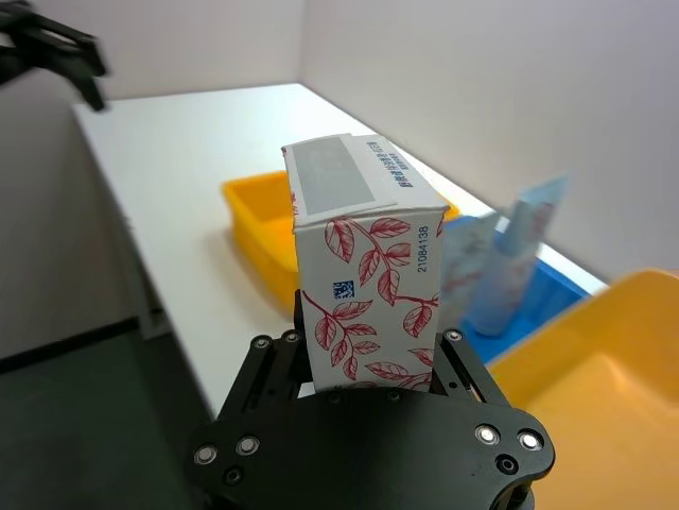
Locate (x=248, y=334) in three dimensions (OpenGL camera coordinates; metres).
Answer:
(-0.096, -0.084, -0.434)

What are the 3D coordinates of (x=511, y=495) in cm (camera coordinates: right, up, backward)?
(4.2, -5.9, -10.0)

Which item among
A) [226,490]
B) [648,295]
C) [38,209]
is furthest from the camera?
[38,209]

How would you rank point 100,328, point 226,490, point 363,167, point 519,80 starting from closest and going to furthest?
1. point 226,490
2. point 363,167
3. point 519,80
4. point 100,328

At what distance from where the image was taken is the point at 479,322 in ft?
1.444

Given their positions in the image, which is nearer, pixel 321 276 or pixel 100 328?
pixel 321 276

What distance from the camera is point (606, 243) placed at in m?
0.546

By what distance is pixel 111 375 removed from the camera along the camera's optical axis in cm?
109.3

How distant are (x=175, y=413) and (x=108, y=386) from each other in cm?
20.3

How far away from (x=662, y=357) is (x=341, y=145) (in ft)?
1.387

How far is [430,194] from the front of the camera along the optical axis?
106mm

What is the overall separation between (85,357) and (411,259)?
1.278 metres

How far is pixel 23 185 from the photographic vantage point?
32.72 inches

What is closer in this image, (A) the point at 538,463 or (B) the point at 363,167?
(A) the point at 538,463

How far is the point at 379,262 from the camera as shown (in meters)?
0.106

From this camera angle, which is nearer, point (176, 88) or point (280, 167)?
point (280, 167)

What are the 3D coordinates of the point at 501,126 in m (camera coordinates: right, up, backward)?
(0.238, 0.188, -0.616)

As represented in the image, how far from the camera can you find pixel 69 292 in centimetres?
104.0

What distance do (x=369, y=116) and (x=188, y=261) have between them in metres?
0.505

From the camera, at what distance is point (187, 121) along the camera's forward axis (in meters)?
0.806

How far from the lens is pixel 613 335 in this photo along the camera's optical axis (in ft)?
1.373

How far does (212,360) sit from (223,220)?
0.762ft

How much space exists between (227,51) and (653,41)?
79.1cm
